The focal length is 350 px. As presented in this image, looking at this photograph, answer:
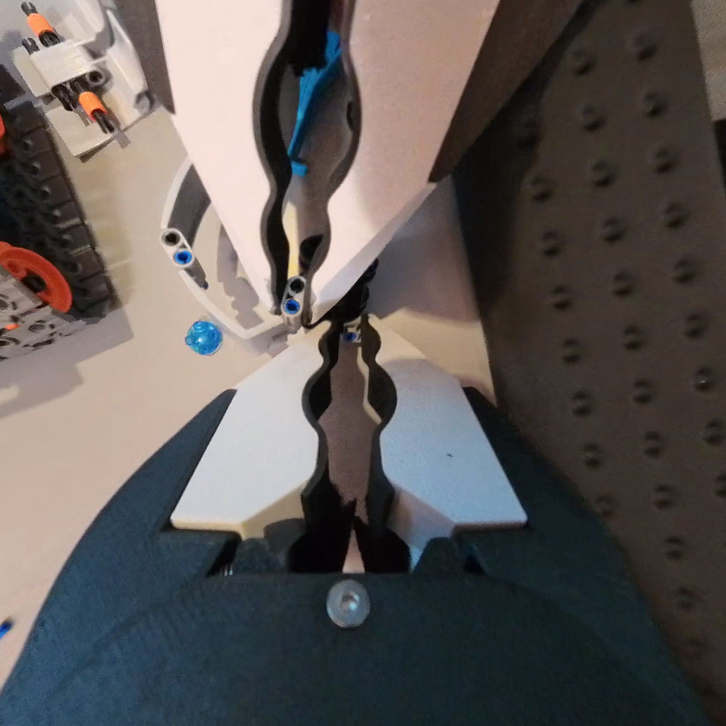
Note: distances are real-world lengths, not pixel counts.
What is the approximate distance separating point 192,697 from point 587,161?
18.5 centimetres

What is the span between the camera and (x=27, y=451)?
0.563 feet

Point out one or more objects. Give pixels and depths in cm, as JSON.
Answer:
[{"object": "blue stud", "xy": [202, 337], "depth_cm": 16.1}]

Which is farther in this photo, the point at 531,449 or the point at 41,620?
the point at 531,449

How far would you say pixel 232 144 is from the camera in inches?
3.18

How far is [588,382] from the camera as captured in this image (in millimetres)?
145

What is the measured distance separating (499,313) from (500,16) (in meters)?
0.102

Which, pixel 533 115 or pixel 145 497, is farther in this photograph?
pixel 533 115

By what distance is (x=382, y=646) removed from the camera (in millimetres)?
46

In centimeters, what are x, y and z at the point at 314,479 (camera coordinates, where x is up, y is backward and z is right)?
(-2.3, -7.1, -1.0)

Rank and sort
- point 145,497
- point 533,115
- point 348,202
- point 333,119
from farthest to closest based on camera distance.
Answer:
1. point 333,119
2. point 533,115
3. point 348,202
4. point 145,497

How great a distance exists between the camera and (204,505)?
0.066 m

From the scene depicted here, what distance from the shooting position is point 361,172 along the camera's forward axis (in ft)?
0.272

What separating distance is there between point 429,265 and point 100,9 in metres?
0.170

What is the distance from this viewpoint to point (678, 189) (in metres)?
0.138

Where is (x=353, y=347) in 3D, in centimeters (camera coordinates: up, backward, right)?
(0.8, -16.5, -0.5)

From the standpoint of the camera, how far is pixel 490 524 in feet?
0.212

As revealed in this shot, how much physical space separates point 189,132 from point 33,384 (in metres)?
0.165
